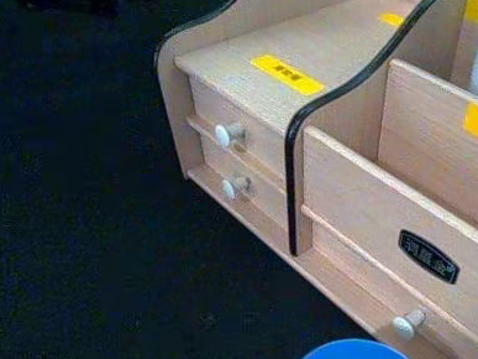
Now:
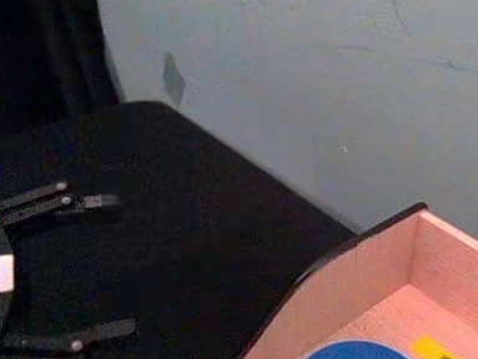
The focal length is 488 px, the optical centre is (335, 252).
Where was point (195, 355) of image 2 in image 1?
hidden
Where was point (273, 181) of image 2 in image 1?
out of view
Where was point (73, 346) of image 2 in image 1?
out of view
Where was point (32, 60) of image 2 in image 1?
out of view
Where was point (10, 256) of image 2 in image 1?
out of view
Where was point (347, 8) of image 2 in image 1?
out of view
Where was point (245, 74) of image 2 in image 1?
out of view
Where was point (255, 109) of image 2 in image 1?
out of view
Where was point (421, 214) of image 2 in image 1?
out of view
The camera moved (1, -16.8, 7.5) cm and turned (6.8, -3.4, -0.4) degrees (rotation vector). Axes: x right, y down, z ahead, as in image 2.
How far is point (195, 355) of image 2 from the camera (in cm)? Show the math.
In image 1: hidden, so can't triangulate
Depth ≈ 36.2 cm
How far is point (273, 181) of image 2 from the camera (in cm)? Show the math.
In image 1: out of view, so can't triangulate
Depth ≈ 54.4 cm
